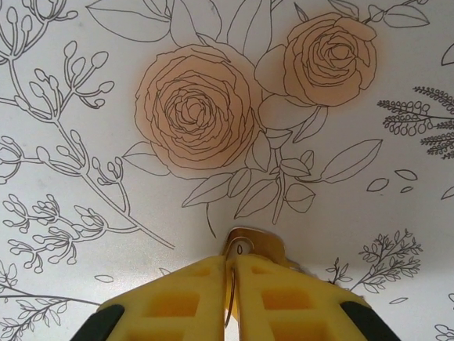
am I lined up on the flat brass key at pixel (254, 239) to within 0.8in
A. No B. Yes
B. Yes

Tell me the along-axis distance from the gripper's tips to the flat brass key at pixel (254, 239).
0.3in

